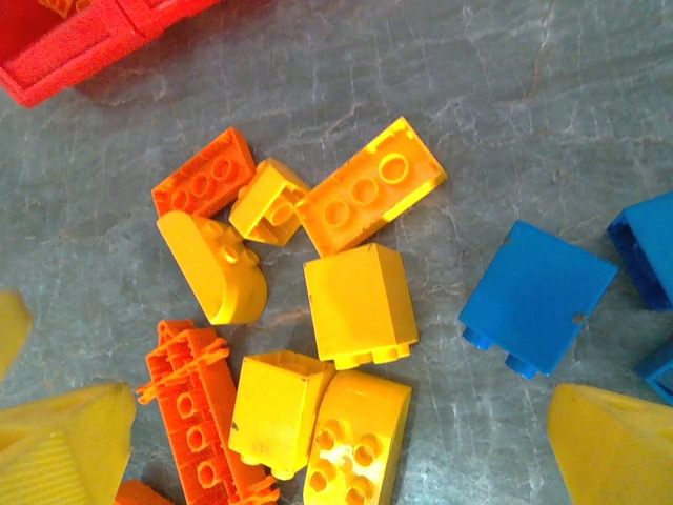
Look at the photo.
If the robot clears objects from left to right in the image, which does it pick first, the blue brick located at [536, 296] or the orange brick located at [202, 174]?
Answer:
The orange brick
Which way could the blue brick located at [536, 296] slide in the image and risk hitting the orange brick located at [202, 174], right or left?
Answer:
Left
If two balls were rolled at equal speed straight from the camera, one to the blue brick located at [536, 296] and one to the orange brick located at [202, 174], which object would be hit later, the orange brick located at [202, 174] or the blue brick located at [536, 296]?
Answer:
The orange brick
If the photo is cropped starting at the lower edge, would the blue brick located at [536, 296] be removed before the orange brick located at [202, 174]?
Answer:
Yes
